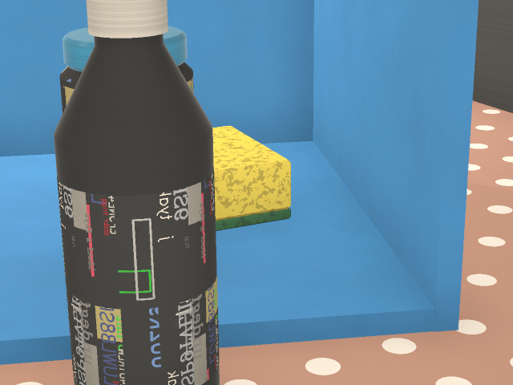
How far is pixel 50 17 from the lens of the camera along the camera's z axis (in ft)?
2.256

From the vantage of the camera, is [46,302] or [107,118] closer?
[107,118]

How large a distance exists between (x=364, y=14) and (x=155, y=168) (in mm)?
255

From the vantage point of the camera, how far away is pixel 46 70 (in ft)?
2.294

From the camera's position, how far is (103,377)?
381 mm

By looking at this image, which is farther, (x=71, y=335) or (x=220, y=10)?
(x=220, y=10)

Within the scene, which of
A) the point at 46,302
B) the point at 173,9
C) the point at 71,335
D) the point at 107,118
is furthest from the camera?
the point at 173,9

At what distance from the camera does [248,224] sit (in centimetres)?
57.1

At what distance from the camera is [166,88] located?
357 millimetres

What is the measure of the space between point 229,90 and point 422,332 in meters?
0.311

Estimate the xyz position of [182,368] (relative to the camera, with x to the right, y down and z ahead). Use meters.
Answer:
(-0.029, 0.070, 0.382)

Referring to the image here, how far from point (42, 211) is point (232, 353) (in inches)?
8.06

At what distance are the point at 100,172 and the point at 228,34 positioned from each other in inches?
14.79

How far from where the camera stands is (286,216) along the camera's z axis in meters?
0.580

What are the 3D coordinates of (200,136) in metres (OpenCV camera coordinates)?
(-0.021, -0.021, 0.363)

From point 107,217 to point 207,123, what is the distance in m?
0.053

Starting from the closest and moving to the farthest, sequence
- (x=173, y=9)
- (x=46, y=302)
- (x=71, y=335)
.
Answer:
(x=71, y=335) → (x=46, y=302) → (x=173, y=9)

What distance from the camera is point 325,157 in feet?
2.305

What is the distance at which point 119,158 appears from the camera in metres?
0.349

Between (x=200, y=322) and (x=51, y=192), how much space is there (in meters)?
0.279

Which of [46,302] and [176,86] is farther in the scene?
[46,302]

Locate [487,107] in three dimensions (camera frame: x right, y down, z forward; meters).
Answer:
(0.213, -0.078, 0.889)

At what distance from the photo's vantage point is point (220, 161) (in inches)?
22.43
